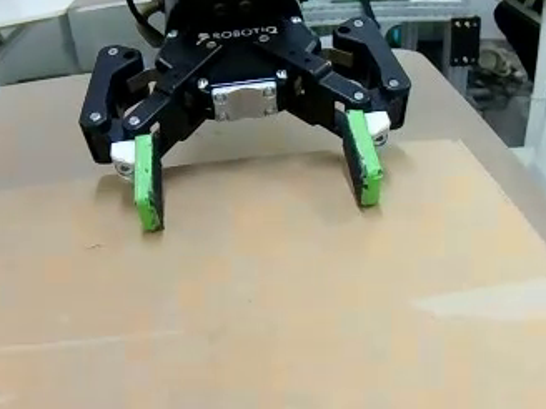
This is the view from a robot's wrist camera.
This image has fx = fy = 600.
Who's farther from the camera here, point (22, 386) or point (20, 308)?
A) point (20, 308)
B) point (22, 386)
A)

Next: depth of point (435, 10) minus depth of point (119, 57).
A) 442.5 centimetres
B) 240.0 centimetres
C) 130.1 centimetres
C)

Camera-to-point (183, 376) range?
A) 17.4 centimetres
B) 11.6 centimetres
A)

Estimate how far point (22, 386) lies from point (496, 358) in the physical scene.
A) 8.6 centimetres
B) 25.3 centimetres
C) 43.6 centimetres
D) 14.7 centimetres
D)

